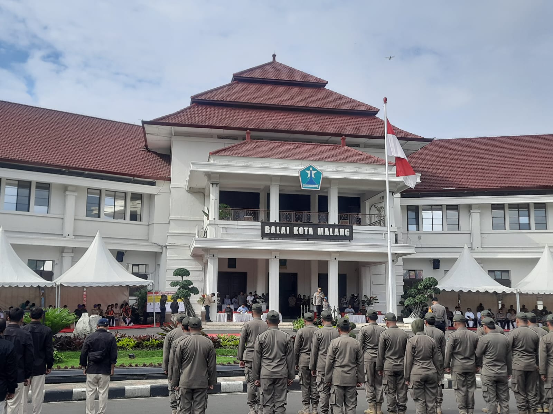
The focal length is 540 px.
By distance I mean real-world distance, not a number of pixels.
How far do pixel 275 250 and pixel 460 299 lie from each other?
11.2m

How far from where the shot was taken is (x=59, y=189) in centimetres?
2533

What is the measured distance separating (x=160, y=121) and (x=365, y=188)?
32.3ft

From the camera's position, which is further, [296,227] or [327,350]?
[296,227]

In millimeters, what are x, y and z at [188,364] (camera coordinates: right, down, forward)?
(-1213, 2172, 7395)

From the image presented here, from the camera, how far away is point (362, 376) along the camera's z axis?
8008mm

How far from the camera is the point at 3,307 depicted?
870 inches

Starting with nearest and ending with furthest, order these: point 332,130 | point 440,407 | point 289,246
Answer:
point 440,407 → point 289,246 → point 332,130

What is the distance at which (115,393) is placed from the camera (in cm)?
1032

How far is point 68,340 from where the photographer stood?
14562 mm

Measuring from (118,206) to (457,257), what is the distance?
1757 centimetres

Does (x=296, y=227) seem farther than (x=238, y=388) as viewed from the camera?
Yes

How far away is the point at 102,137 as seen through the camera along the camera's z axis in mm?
29047

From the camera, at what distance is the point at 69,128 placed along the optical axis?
28594 millimetres

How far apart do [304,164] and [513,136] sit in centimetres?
1673

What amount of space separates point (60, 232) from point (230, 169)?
357 inches

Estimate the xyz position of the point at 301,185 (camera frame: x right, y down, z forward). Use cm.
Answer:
(102, -90, 2198)

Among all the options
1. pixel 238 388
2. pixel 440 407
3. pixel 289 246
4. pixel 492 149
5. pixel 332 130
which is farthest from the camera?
pixel 492 149

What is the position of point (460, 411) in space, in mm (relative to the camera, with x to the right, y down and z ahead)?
(3026, 3355, 8836)

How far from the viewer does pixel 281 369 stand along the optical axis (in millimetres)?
7934

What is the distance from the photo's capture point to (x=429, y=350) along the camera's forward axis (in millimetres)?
8266

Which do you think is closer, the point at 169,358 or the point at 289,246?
the point at 169,358

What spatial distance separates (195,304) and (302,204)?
6912 mm
